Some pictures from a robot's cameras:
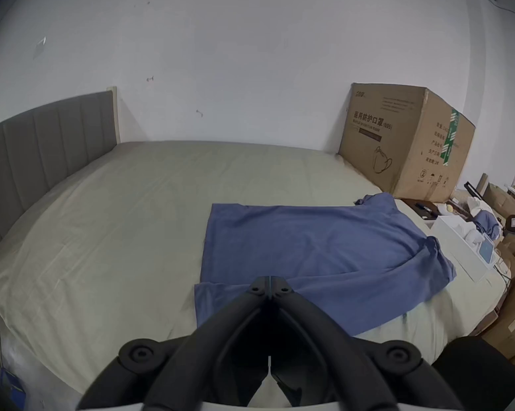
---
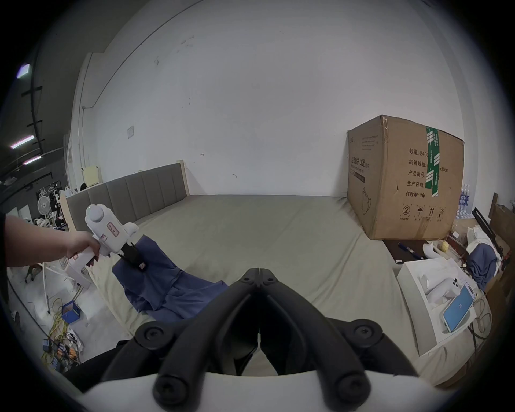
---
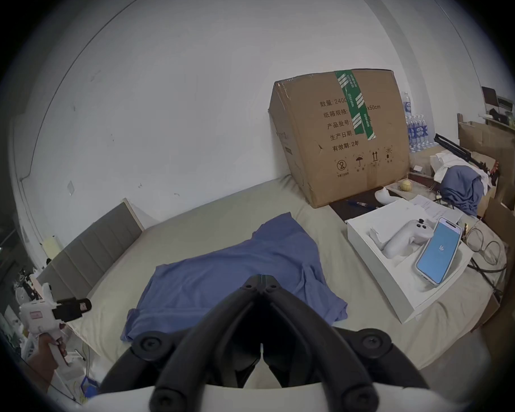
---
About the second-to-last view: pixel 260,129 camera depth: 109.5 cm
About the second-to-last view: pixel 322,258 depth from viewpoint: 46.8 cm
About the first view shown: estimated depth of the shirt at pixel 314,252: 37.2 cm
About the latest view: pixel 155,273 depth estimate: 55.8 cm
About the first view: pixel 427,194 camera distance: 67.3 cm
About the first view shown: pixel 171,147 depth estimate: 91.9 cm
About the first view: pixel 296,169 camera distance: 80.3 cm
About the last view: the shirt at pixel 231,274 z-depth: 43.3 cm
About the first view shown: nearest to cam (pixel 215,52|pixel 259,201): pixel 259,201
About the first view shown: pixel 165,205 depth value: 47.9 cm
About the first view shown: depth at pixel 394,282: 29.9 cm
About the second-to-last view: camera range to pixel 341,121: 87.6 cm
